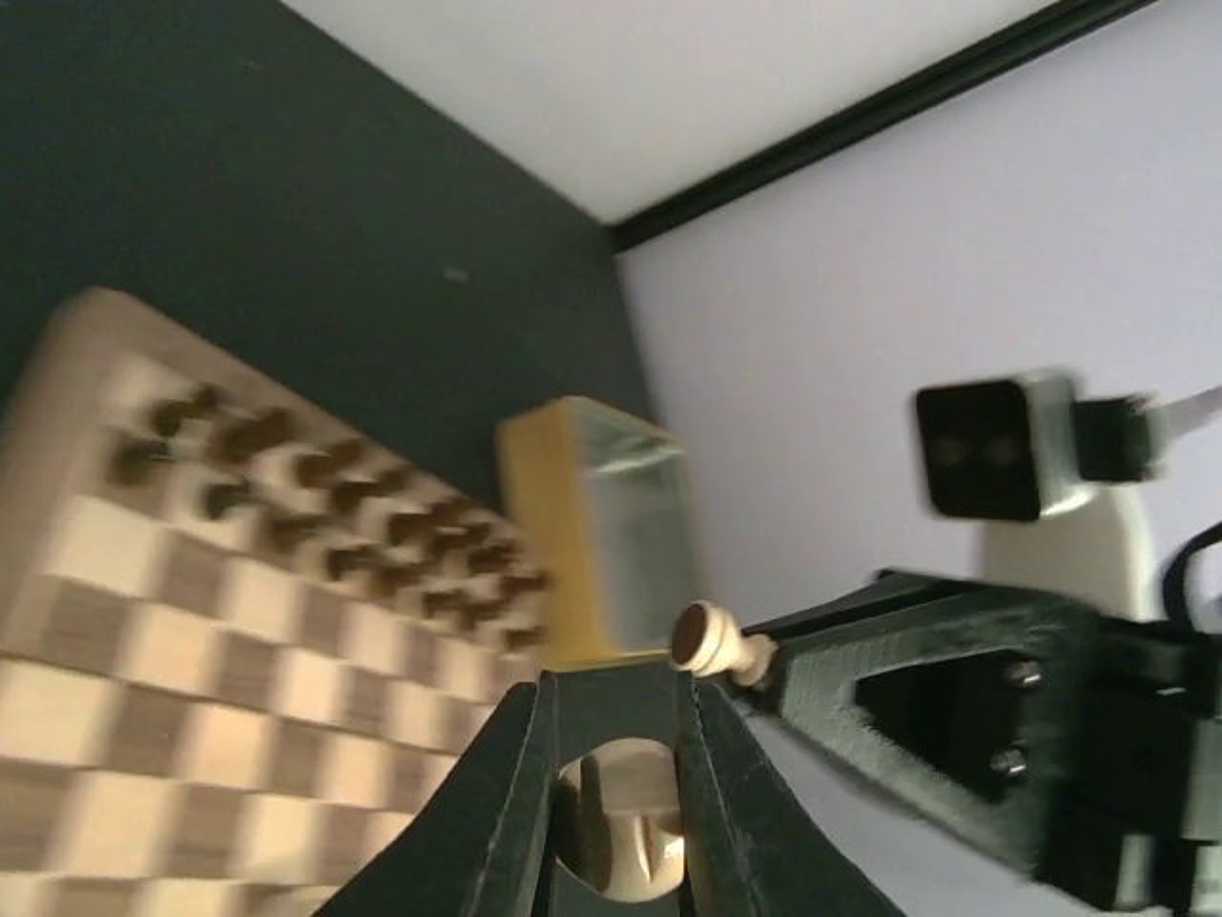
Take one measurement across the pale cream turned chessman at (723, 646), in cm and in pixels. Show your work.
True span ≈ 2.3 cm
Edges: (673, 628), (770, 664)
Span in the image = √((770 - 673)² + (664 - 628)²) = 103 px
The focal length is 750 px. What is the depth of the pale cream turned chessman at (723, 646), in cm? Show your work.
Distance from the camera = focal length · true span / span in the image = 750 · 2.3 / 103 = 16.7 cm
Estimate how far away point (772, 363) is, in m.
0.801
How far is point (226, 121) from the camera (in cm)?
39.7
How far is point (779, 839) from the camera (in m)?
0.059
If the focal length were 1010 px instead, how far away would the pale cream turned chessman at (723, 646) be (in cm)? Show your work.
Distance from the camera = focal length · true span / span in the image = 1010 · 2.3 / 103 = 22.6 cm
